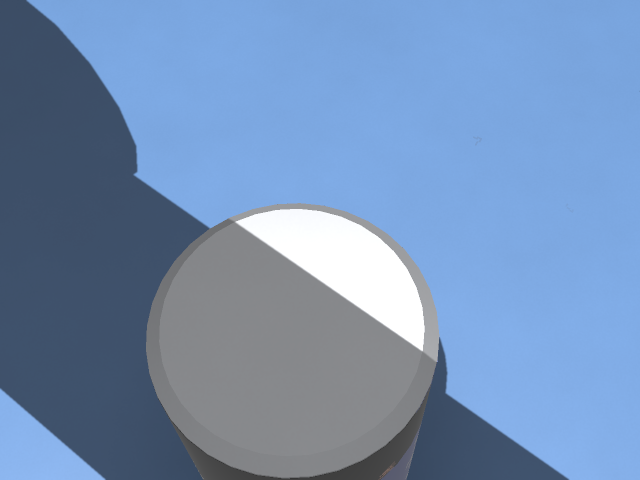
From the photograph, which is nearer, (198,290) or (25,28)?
(198,290)

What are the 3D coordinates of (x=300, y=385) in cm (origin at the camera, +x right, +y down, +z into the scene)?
(-0.5, 3.5, 22.7)

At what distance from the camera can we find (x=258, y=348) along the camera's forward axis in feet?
0.760

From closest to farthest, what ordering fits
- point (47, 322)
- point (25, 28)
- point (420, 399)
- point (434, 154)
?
1. point (420, 399)
2. point (47, 322)
3. point (434, 154)
4. point (25, 28)

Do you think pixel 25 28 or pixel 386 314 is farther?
pixel 25 28

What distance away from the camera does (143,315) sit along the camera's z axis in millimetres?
356

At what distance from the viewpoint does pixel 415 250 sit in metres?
0.366

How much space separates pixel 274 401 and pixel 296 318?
2.2 centimetres

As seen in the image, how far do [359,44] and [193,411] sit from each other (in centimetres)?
23.2

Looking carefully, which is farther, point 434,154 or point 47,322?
point 434,154

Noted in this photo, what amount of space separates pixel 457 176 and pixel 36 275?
0.560ft

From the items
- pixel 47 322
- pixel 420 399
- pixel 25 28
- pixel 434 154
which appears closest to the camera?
pixel 420 399

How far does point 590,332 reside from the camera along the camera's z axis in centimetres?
34.9

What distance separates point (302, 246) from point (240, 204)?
0.137 m

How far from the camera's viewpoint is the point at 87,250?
0.369 metres

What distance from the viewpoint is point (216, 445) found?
0.223m

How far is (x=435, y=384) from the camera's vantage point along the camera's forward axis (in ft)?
1.119

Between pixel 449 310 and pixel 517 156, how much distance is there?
0.246ft

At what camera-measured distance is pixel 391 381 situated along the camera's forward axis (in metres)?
0.227

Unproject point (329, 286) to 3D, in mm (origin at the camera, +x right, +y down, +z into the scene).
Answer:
(2, 12, 239)

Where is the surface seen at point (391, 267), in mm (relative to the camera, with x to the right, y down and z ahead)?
(18, 7, 241)

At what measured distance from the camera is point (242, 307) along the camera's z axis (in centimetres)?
23.7
